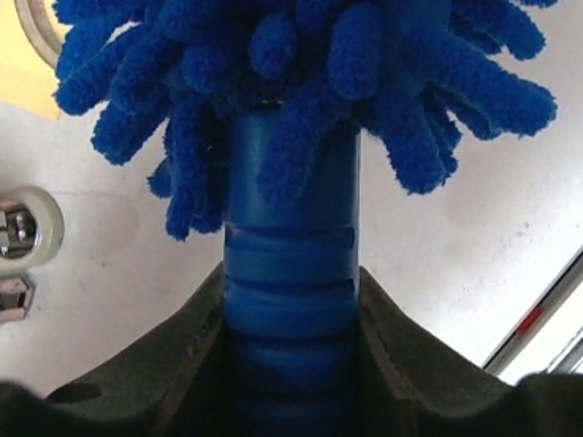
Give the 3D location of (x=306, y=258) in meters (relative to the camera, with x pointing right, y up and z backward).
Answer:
(0.003, -0.007, -0.108)

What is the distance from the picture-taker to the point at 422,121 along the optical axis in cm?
9.7

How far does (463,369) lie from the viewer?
85mm

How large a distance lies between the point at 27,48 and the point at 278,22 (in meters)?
0.226

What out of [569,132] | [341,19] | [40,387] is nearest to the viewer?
[341,19]

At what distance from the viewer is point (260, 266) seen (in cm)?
10.9

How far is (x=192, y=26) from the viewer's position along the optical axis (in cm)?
9.4

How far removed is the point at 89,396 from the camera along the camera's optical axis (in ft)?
0.242

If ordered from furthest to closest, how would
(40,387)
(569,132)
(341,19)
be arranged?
(40,387), (569,132), (341,19)

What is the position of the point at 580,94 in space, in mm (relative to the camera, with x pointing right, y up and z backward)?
(103, 44, -218)

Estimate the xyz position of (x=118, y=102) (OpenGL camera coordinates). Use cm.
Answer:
(-2.8, 1.9, -10.1)

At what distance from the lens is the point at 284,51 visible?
0.307 ft

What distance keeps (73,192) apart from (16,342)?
0.080 m

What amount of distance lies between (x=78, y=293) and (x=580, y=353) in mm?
213

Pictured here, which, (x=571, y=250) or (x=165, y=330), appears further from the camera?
(x=571, y=250)

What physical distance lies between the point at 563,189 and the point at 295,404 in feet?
0.511

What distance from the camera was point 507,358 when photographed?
0.764 feet

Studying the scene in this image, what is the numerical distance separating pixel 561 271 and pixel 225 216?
157mm

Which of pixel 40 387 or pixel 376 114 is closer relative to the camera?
pixel 376 114

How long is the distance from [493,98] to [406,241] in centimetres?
15.3

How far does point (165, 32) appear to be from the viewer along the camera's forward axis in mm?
95

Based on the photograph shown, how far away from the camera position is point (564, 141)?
221 millimetres

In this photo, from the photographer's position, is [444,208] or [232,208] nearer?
[232,208]
